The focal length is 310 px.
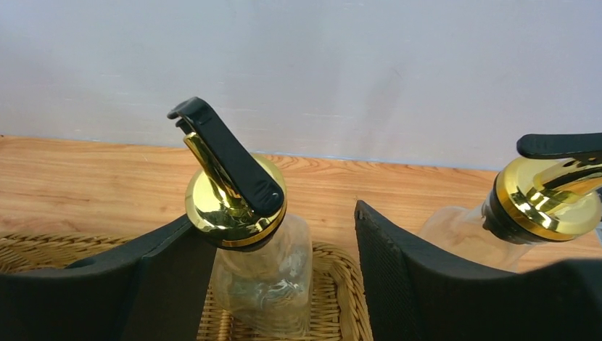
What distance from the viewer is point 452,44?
0.937 feet

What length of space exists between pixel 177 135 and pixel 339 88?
23.5cm

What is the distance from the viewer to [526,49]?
285mm

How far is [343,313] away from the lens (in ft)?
1.00

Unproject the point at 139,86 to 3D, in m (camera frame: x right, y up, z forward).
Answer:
(-0.189, 0.098, 0.360)

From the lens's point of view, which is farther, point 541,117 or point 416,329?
point 541,117

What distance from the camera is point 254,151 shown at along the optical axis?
1.468 ft

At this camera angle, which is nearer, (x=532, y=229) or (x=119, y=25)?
(x=532, y=229)

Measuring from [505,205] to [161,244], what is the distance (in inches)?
4.95

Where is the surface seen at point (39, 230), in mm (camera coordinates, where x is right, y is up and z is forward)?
(-325, -74, 380)

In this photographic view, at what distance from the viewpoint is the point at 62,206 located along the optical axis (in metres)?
0.40

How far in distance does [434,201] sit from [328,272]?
17.7 cm

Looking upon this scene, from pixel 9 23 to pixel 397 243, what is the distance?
1.365ft

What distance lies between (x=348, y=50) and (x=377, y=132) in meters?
0.13

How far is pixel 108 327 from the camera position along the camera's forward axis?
64 millimetres

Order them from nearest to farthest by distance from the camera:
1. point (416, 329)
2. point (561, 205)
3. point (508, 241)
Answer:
1. point (416, 329)
2. point (561, 205)
3. point (508, 241)

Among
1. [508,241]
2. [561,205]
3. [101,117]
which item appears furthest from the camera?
[101,117]

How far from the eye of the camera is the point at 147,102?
1.249 feet

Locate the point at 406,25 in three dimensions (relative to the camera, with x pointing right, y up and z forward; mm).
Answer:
(93, 129, 274)

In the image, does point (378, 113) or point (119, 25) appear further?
point (378, 113)

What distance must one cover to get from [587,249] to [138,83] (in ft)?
1.87

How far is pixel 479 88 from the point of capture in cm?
32.5

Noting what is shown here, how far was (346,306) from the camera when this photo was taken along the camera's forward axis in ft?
0.98
